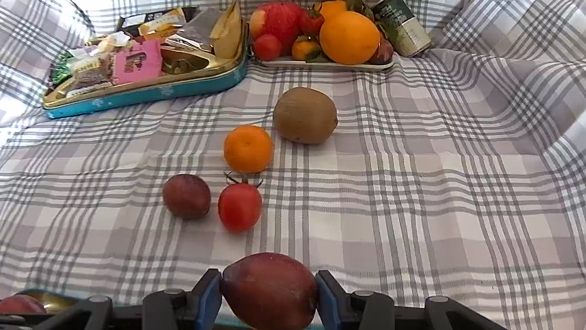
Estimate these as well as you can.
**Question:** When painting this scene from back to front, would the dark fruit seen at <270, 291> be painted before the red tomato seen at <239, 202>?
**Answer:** no

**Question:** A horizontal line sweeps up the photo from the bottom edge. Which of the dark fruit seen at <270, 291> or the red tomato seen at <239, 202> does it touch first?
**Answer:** the dark fruit

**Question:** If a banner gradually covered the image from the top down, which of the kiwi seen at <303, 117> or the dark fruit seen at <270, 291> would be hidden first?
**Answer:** the kiwi

